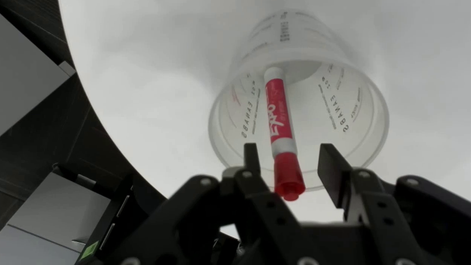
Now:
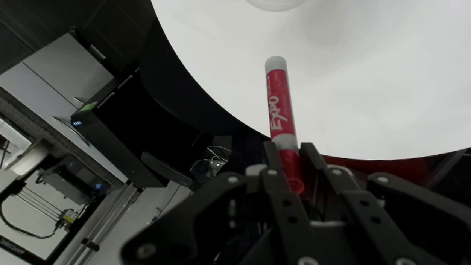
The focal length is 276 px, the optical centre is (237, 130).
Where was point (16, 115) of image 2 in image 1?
out of view
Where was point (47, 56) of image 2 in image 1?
[34, 206]
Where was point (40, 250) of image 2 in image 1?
out of view
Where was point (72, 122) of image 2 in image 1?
out of view
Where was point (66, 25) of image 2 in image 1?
[48, 164]
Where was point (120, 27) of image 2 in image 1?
[103, 149]
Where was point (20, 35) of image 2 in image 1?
[4, 188]
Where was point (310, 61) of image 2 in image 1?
hidden
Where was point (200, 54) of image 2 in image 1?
hidden
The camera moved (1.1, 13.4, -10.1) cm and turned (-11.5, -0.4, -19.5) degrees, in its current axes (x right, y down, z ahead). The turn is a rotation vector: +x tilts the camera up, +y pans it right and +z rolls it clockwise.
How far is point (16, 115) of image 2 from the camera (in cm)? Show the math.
Match in image 1: out of view, so can't triangulate
Depth by eye: about 123.5 cm
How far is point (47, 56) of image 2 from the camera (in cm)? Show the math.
Match in image 1: (34, 206)
Lens distortion: small
Without the rotation = (34, 206) rotated by (11.5, 0.4, 19.5) degrees = (35, 80)
Parallax in y = 80 - 56 = 24 px
Pixels from centre = 80 - 130 = -50 px
Depth = (focal length * move down - pixels from centre * move ahead) / parallax = (276 * 13.4 - (-50) * (-10.1)) / 24 = (3698.4 - 505) / 24 = 3193.4 / 24 = 133.1 cm
